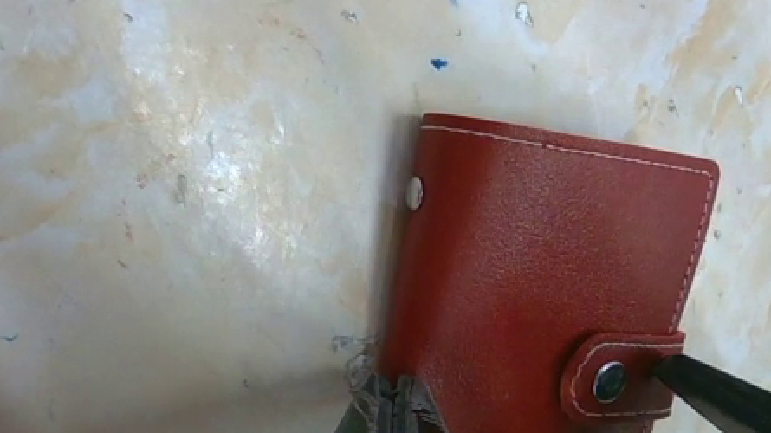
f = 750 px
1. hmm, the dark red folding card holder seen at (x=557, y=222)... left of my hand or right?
right
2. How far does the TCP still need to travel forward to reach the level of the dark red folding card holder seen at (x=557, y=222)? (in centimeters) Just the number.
3.0
